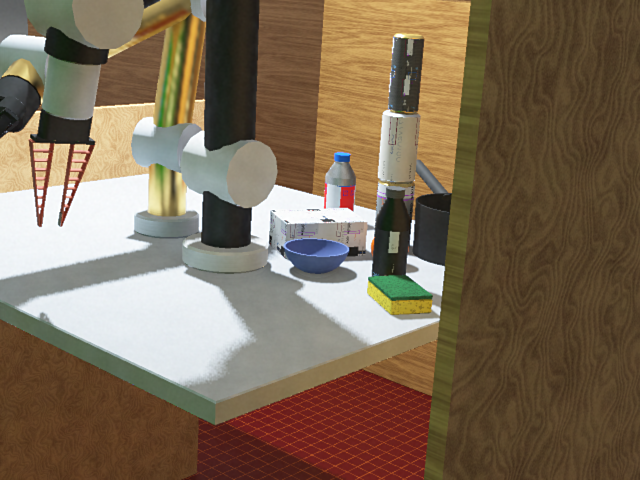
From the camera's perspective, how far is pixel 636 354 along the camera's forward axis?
3.950 ft

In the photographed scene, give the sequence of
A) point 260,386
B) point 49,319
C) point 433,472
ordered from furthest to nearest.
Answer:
1. point 49,319
2. point 260,386
3. point 433,472

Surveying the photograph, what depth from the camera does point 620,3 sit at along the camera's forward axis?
0.977 meters

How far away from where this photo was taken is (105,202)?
2.021 m

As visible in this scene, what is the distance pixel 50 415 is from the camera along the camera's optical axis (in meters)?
2.256

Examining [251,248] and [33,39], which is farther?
[251,248]

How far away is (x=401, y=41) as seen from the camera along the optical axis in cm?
171.4

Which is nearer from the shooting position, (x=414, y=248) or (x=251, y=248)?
(x=251, y=248)

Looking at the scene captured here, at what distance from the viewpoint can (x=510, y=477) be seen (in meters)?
1.024

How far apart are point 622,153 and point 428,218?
0.690m

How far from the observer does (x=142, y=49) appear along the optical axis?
6130mm

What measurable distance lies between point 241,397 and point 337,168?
82.9cm

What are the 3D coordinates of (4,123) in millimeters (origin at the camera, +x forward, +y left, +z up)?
(1392, 435, 161)

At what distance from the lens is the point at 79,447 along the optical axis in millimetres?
2339

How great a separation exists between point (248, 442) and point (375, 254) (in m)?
1.408

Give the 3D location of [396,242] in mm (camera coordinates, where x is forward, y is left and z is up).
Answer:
(1562, -118, -4)

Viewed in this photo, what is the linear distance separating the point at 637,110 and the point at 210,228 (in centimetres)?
76.8
